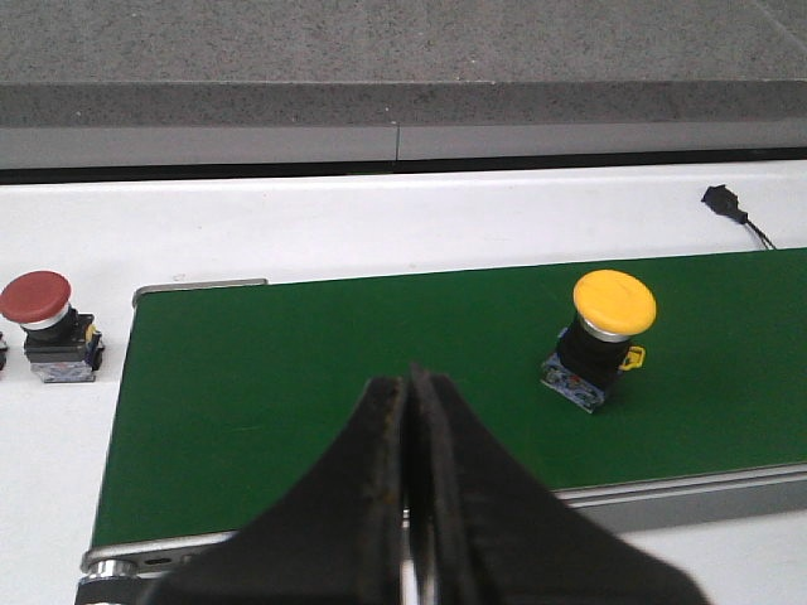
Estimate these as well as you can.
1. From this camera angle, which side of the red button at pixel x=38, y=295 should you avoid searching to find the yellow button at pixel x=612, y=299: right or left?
Left.
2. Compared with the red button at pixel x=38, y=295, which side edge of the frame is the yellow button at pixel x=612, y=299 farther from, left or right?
Left.
